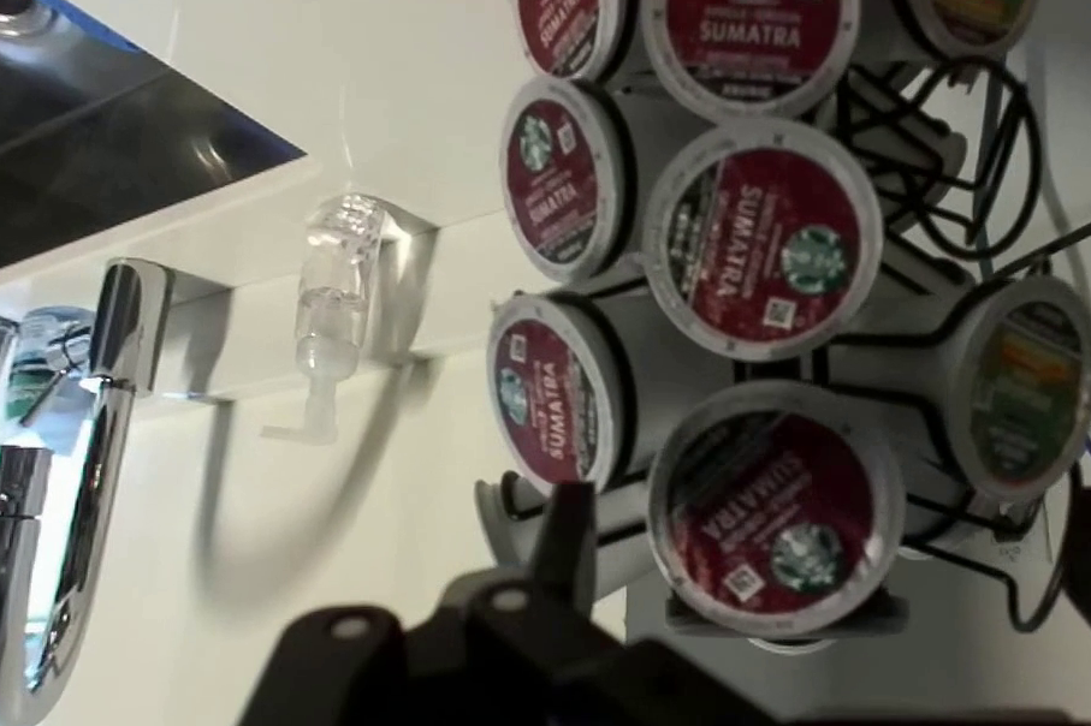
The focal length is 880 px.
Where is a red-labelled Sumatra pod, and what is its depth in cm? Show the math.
Location: (780, 518)
Opposite edges: (749, 635), (804, 385)
Apparent size = sqrt((804 - 749)**2 + (635 - 385)**2) = 256 px
Actual size ~ 5.0 cm
Distance from the camera = focal length * actual size / apparent size = 880 * 5.0 / 256 = 17.2 cm
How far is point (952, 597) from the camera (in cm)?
86.2
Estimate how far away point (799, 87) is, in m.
0.204
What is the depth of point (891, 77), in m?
0.249
